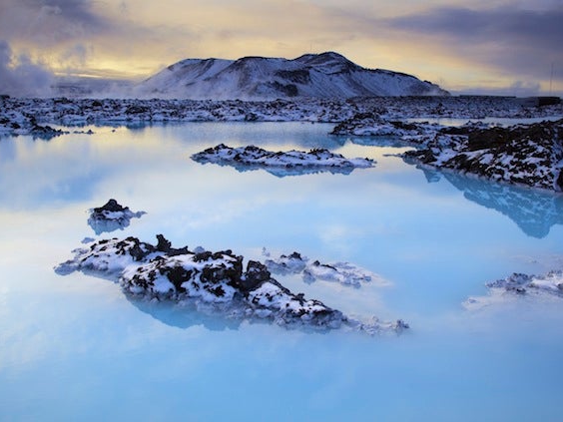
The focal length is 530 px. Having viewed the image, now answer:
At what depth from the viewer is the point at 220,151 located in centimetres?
2007

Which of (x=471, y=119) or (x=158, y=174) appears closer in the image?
(x=158, y=174)

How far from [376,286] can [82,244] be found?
4.87 metres

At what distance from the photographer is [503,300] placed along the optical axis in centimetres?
651

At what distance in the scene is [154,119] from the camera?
138 feet

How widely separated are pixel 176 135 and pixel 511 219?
21872 mm

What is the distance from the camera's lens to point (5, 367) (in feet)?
16.4

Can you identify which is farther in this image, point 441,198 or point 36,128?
point 36,128

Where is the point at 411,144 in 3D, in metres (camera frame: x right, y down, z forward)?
(6.73, -3.46, 27.04)

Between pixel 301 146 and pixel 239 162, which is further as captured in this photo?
pixel 301 146

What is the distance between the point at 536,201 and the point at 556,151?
3.16m

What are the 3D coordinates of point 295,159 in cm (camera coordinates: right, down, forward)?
(50, -180, 1827)

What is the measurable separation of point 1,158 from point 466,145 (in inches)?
685

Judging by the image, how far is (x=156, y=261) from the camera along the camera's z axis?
23.1ft

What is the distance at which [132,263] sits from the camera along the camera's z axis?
7.39 metres

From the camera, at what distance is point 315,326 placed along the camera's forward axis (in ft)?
19.0

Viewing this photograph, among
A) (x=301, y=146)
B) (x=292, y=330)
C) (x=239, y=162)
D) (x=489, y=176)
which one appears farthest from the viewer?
(x=301, y=146)

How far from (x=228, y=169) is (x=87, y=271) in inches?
408

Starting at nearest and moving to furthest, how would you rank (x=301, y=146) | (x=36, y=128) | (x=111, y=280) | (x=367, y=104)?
(x=111, y=280), (x=301, y=146), (x=36, y=128), (x=367, y=104)

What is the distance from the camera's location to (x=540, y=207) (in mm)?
12471

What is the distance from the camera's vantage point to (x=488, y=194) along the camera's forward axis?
14033 mm

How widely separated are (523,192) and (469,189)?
1.40 metres

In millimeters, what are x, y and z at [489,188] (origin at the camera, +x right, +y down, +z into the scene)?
(5937, -655, 14876)
